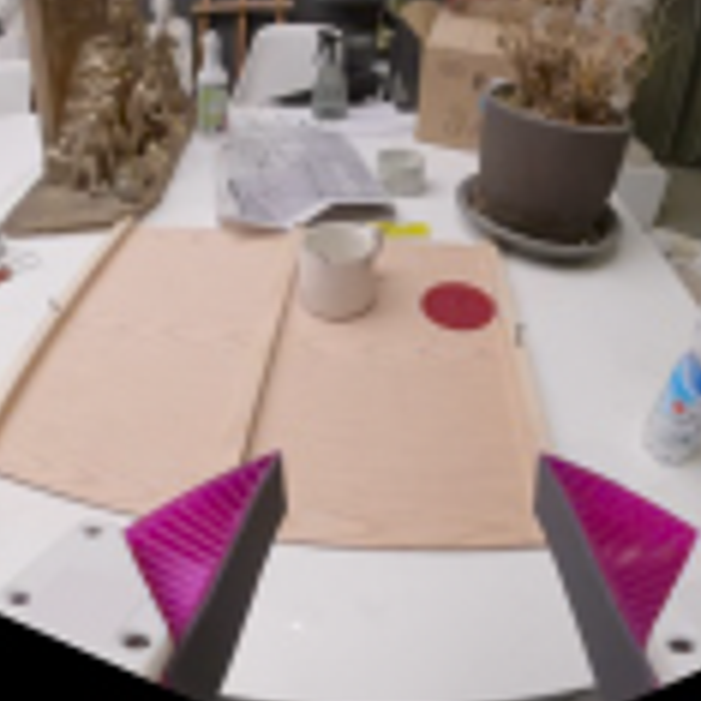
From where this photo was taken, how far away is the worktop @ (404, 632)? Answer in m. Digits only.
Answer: 0.349
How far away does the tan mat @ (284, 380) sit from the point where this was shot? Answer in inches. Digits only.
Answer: 21.1
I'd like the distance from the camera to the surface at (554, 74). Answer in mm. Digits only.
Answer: 609
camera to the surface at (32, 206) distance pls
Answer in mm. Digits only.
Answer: 749
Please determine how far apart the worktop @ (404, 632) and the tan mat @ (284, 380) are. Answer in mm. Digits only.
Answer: 279
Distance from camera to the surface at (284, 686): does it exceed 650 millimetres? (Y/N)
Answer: N
